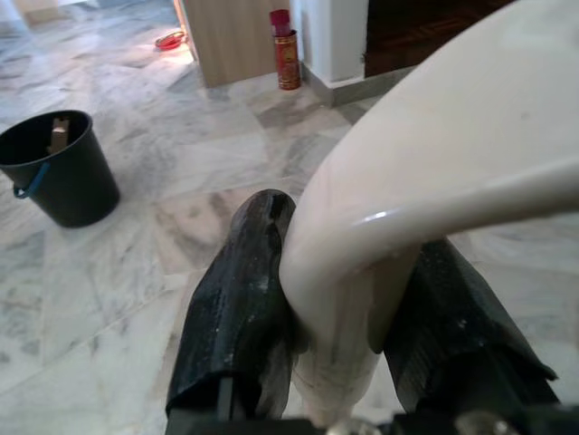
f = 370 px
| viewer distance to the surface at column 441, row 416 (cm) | 7.5 |
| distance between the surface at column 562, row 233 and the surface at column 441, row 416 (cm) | 110.3 |
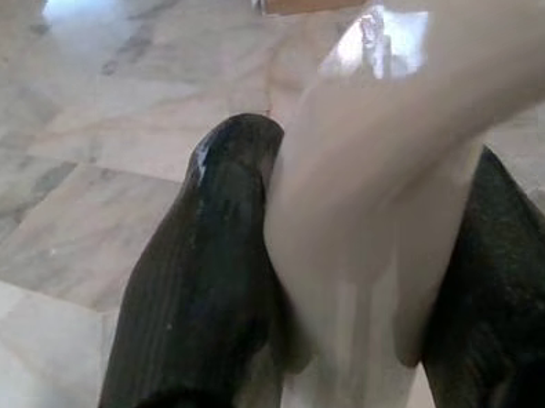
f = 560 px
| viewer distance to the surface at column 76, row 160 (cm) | 124.6 |
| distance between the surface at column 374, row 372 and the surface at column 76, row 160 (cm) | 126.0 |
